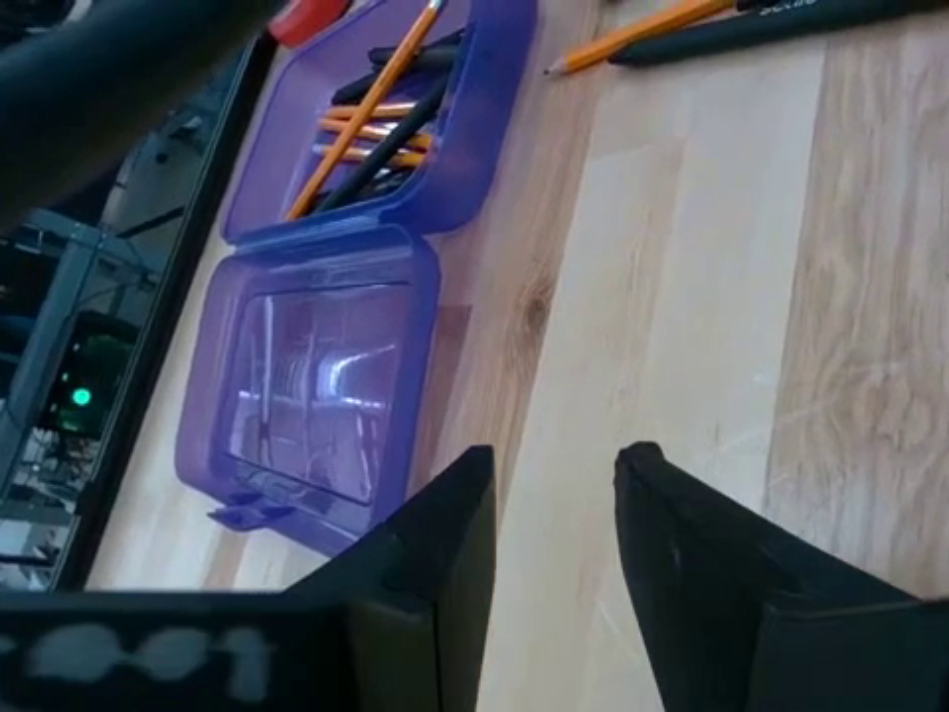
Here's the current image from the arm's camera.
Would shifting the orange pencil at (414, 38) a little to the right in the picture bring it closer to the black pen at (657, 52) there?
1: no
2: yes
2
If I push the black pen at (657, 52) from its right side, will it move toward the centre or away from the centre of the photo?
1: toward the centre
2: away from the centre
1
